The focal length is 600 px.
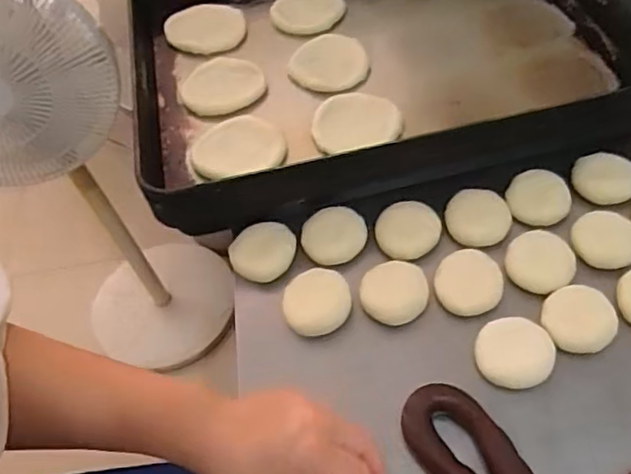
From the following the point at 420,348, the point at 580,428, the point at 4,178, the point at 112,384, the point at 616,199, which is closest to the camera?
the point at 112,384

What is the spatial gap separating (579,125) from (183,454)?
519mm

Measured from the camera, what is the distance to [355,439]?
0.444 metres

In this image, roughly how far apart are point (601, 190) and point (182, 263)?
4.018 ft

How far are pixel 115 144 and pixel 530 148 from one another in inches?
32.82

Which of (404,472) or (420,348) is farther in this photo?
(420,348)

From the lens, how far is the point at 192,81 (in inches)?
30.80

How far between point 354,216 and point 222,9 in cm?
39.8

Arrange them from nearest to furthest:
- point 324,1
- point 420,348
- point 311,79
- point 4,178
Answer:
point 420,348 < point 311,79 < point 324,1 < point 4,178

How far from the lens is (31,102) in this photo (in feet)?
3.046

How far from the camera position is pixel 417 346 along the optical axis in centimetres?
57.0

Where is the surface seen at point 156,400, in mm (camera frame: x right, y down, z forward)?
(-106, 111, 420)

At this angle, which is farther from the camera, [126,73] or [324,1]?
[126,73]

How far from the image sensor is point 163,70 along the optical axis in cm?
79.2

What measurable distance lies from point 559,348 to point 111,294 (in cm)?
133.0

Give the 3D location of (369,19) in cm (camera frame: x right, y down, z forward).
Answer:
(7.7, -30.4, 84.1)

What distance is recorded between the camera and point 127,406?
42.1 centimetres

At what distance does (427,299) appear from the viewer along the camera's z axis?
58.7cm

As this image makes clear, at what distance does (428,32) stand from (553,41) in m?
0.168

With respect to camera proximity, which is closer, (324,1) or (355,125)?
(355,125)

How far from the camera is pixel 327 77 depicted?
72.4 cm

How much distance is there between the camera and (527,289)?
58.6 cm

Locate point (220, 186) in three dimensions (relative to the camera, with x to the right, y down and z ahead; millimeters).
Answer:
(-93, -50, 609)
